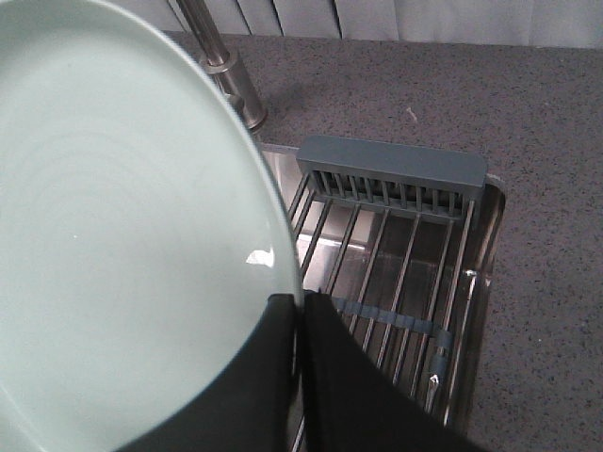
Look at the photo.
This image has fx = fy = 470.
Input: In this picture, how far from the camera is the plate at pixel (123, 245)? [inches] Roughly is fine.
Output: It's 7 inches away.
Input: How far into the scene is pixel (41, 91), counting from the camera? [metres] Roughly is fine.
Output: That's 0.18 metres.
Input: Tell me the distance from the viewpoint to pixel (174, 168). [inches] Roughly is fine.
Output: Estimated at 6 inches.
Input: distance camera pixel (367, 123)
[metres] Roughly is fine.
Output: 0.51 metres from the camera.
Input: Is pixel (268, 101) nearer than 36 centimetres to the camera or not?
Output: no
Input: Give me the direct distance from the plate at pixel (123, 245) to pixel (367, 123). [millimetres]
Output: About 383 millimetres.
